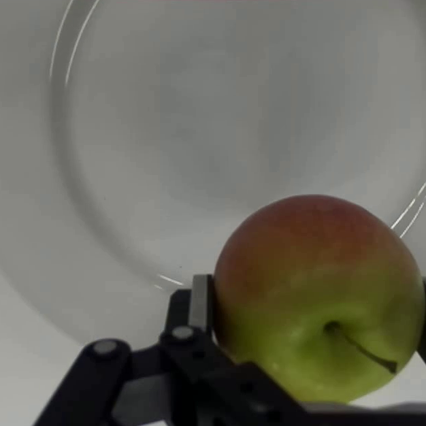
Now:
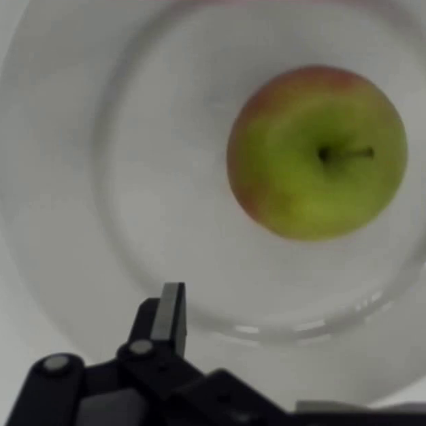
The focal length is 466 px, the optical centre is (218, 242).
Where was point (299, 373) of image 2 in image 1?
hidden
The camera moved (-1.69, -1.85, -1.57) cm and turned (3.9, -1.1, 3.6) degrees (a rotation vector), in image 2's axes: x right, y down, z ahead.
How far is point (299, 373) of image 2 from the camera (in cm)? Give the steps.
Match in image 1: hidden, so can't triangulate
Depth by eye ≈ 24.5 cm
